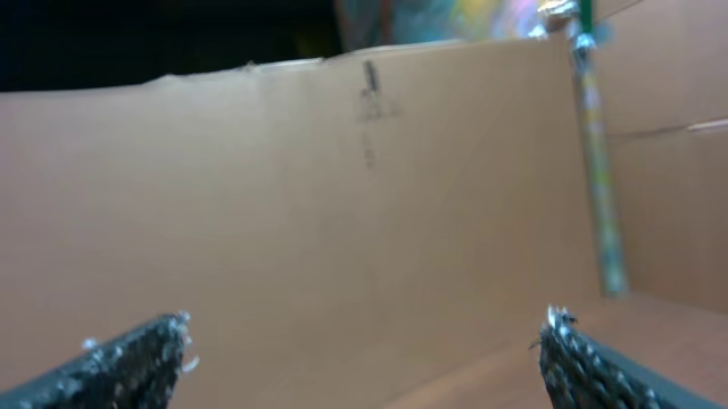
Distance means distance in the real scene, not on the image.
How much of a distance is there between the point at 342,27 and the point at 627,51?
1.713m

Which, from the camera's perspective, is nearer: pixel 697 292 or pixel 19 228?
pixel 19 228

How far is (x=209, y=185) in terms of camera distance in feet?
2.254

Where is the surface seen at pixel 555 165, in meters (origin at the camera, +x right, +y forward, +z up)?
(0.521, 1.005, 0.110)

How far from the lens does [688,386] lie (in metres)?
0.657

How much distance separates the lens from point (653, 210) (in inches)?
37.19

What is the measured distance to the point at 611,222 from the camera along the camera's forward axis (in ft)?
3.413

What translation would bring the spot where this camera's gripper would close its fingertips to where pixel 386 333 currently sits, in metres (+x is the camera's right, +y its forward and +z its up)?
(0.048, 0.723, -0.250)

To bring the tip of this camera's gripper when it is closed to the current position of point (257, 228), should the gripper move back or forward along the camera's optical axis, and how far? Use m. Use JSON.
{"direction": "forward", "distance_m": 0.623}

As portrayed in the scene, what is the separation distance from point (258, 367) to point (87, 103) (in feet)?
1.843

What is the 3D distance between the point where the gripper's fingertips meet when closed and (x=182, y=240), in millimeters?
664

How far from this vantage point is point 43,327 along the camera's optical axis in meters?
0.592

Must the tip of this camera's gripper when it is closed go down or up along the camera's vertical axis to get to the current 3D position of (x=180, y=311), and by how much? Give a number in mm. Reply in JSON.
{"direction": "down", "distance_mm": 160}

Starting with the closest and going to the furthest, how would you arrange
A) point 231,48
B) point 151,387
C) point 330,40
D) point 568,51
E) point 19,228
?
point 151,387 → point 19,228 → point 568,51 → point 231,48 → point 330,40

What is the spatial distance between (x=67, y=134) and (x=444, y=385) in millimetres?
862

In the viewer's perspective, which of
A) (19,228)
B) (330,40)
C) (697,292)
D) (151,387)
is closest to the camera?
(151,387)

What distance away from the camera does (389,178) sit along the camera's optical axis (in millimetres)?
822

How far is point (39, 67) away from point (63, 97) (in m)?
1.310

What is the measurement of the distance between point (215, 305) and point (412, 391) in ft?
1.509

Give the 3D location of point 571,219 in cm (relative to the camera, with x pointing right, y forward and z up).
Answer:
(57.7, 102.7, -4.0)

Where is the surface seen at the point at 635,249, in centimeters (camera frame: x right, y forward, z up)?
(74.4, 100.8, -12.1)

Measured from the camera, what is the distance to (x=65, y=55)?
1560 millimetres

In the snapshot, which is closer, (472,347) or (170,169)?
(170,169)

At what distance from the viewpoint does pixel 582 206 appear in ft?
3.424

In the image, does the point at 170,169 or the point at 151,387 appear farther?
the point at 170,169

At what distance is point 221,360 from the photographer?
0.692m

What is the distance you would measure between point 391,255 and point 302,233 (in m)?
0.208
